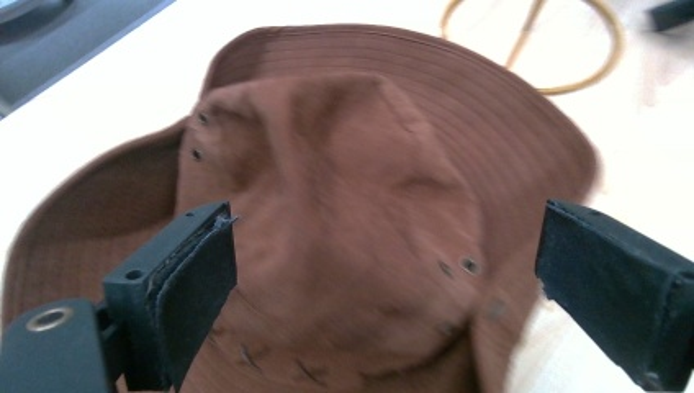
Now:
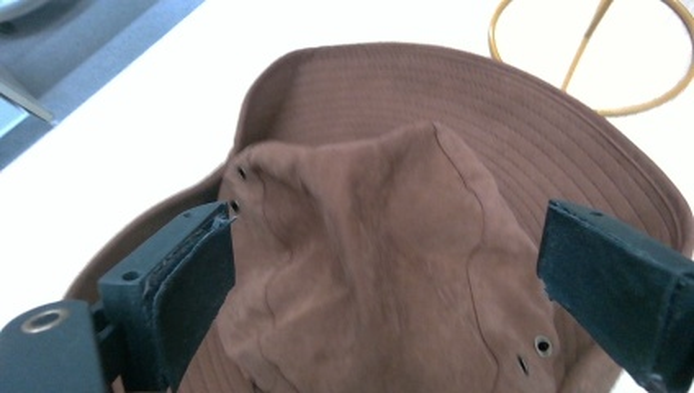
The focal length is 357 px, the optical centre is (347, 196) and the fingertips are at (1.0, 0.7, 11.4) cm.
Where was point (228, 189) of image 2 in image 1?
[190, 136]
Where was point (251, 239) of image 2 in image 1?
[210, 184]
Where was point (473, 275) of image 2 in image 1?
[408, 203]
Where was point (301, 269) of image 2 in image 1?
[252, 195]
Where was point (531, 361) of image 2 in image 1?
[457, 272]
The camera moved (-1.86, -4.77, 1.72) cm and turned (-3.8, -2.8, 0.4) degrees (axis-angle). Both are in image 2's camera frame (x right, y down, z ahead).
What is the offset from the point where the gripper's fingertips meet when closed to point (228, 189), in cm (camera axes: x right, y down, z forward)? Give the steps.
In image 1: (190, 136)
Lens distortion: small
With the camera's turn undone = (190, 136) rotated by (3.8, 2.8, -0.4) degrees = (208, 114)
Parallax in y = 114 - 189 = -75 px
Pixels from centre = 114 - 196 = -82 px
Depth = (focal length · move down - pixels from centre · move ahead) / parallax = (357 · (-4.77) - (-82) · 1.72) / (-75) = (-1702.89 - (-141.04)) / (-75) = -1561.85 / (-75) = 20.8 cm
Right of the camera = (x - centre x) · depth / focal length = (228 - 347) · 20.8 / 357 = -6.9 cm
Down from the camera = (y - centre y) · depth / focal length = (189 - 196) · 20.8 / 357 = -0.4 cm
Offset = (right, down, depth) - fingertips = (-6.9, -0.4, 20.8) - (1.0, 0.7, 11.4) = (-7.9, -1.1, 9.4) cm
Would closing now pinch that exact spot? no
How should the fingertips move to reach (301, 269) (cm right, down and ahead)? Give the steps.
In image 1: (252, 195)
Lens distortion: small
With the camera's turn undone = (252, 195) rotated by (3.8, 2.8, -0.4) degrees = (270, 172)
Parallax in y = 172 - 269 = -97 px
Pixels from centre = 172 - 196 = -24 px
Depth = (focal length · move down - pixels from centre · move ahead) / parallax = (357 · (-4.77) - (-24) · 1.72) / (-97) = (-1702.89 - (-41.28)) / (-97) = -1661.61 / (-97) = 17.1 cm
Right of the camera = (x - centre x) · depth / focal length = (301 - 347) · 17.1 / 357 = -2.2 cm
Down from the camera = (y - centre y) · depth / focal length = (269 - 196) · 17.1 / 357 = 3.5 cm
Offset = (right, down, depth) - fingertips = (-2.2, 3.5, 17.1) - (1.0, 0.7, 11.4) = (-3.2, 2.8, 5.7) cm
Would closing now pinch that exact spot? no
